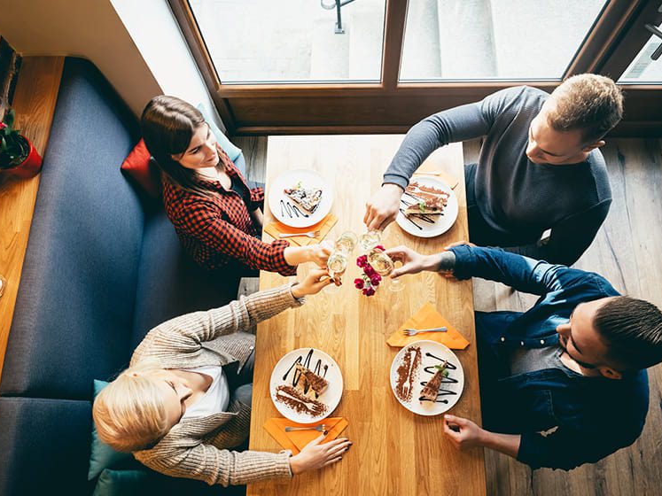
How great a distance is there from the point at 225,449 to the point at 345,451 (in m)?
0.52

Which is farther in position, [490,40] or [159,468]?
[490,40]

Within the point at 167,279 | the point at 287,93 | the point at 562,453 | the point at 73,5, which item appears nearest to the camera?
the point at 562,453

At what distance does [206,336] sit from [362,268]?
0.68 meters

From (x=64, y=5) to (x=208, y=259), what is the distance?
4.02 feet

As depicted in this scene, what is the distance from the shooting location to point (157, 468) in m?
1.62

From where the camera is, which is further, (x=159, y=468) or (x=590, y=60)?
(x=590, y=60)

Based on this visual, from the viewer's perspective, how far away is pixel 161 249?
7.80 feet

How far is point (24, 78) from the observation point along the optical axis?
2.07 meters

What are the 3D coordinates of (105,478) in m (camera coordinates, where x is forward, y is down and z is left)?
(1.75, 0.93, 0.91)

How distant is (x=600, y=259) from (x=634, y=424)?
150cm

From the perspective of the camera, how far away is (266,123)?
3041mm

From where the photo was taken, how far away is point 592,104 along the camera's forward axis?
1383mm

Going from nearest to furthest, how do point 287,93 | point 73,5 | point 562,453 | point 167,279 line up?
point 562,453 < point 73,5 < point 167,279 < point 287,93

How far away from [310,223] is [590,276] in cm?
110

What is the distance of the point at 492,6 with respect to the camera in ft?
8.28

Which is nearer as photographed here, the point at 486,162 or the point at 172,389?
the point at 172,389

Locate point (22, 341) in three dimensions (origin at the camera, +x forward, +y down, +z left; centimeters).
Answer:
(174, 37, 123)

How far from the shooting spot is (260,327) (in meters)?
1.74

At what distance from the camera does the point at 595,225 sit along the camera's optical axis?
5.78 ft

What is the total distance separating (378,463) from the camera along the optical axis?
5.20 feet

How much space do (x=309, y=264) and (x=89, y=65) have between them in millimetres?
1474

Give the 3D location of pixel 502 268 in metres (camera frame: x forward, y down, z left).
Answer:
(1.68, 0.08, -0.68)
